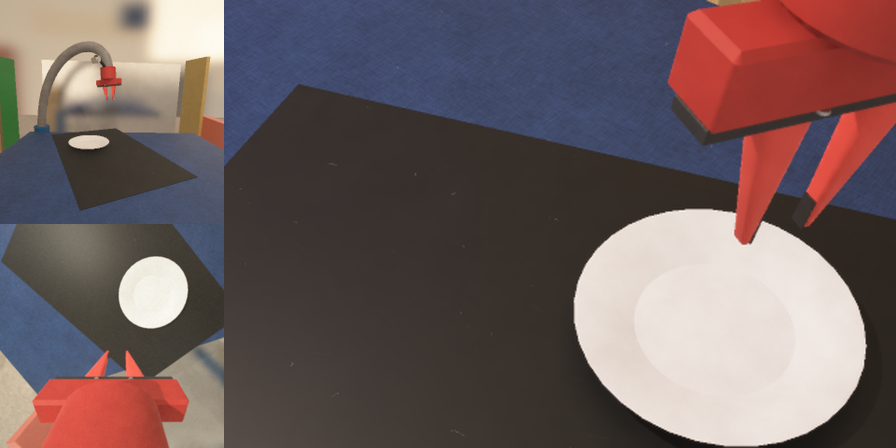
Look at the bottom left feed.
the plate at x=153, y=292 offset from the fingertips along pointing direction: 8 in
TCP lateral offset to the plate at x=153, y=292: right by 4 in
